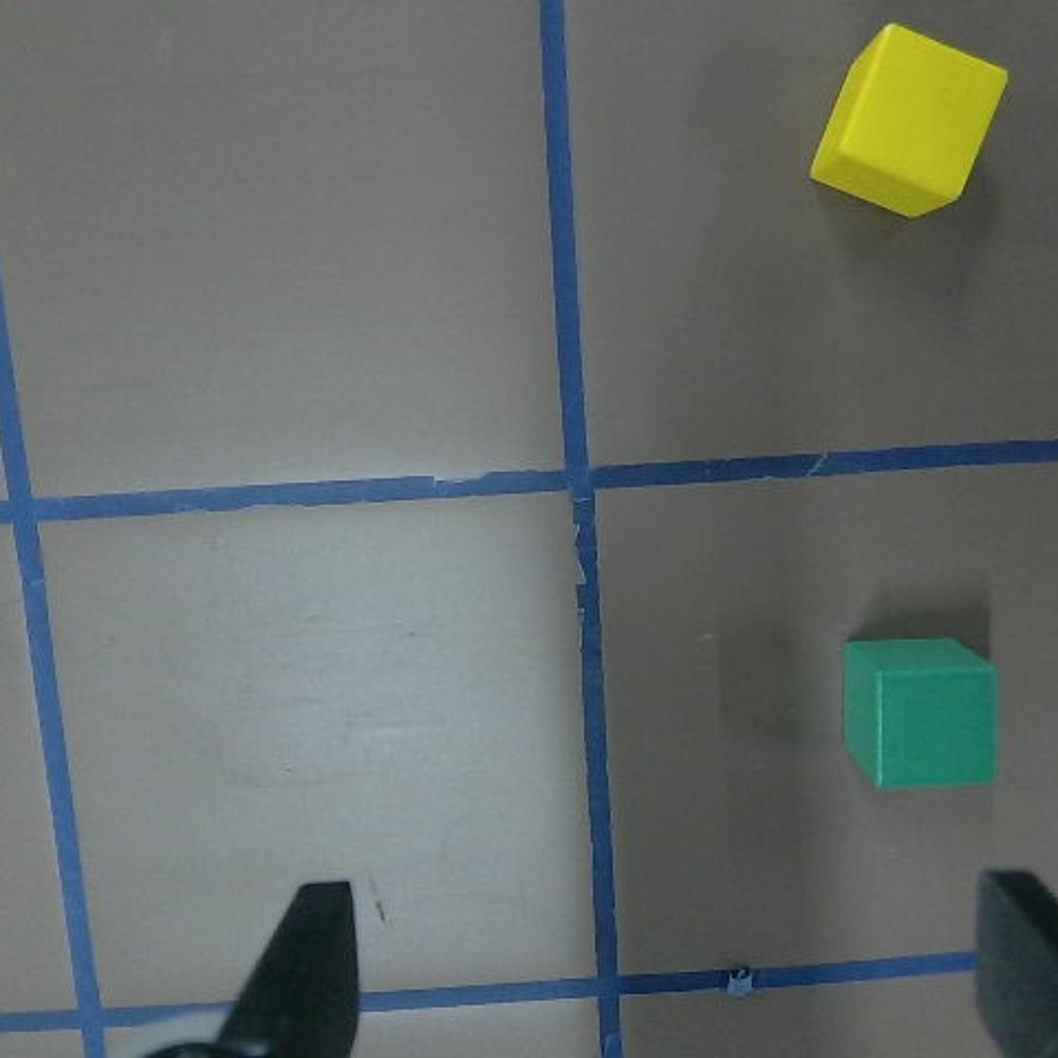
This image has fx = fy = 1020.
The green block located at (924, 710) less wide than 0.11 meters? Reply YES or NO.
YES.
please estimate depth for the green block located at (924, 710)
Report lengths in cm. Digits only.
41.0
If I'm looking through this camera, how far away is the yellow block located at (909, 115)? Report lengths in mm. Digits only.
377
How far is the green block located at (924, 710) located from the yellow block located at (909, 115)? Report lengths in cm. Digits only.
22.8
